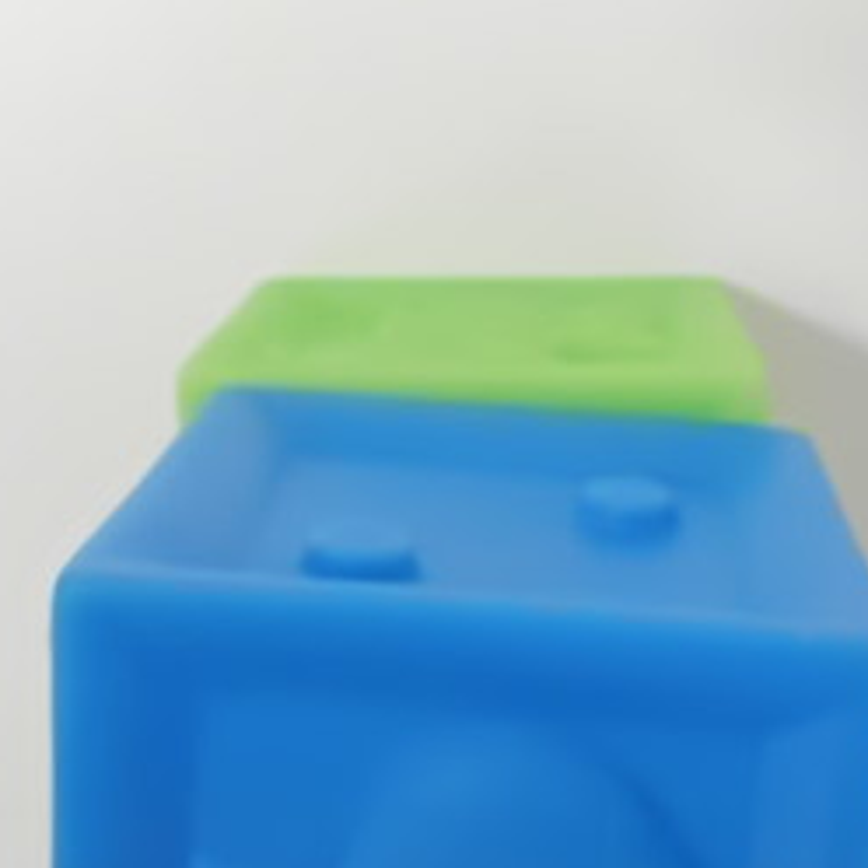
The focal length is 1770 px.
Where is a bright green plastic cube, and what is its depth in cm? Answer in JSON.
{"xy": [575, 344], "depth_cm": 17.8}
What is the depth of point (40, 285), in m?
0.205
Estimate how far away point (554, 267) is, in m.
0.204
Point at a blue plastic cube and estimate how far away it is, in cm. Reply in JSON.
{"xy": [477, 722], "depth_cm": 11.2}
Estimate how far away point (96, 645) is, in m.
0.109
